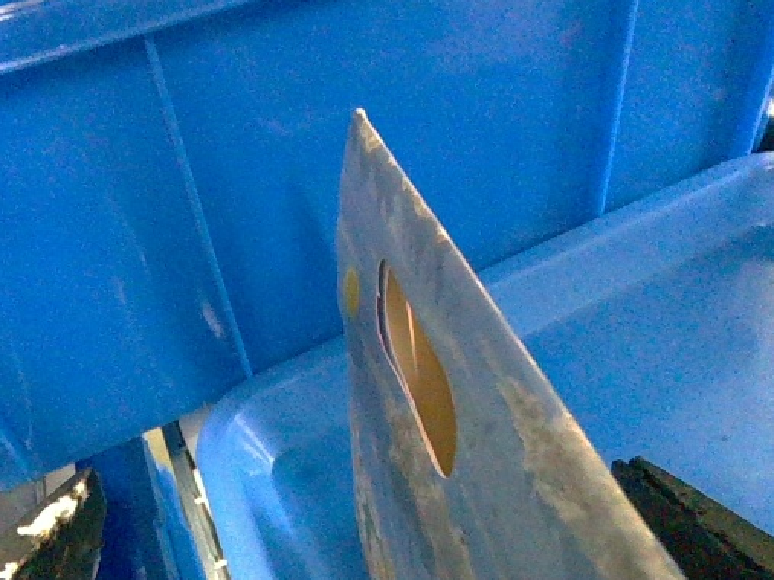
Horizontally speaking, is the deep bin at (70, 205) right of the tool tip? no
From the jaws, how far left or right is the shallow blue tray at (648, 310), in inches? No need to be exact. My estimate is 6in right.
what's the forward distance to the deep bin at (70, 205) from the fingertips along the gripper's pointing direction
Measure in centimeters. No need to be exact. 12cm from the fingertips.
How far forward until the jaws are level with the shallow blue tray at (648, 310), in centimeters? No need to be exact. About 18cm, forward only.
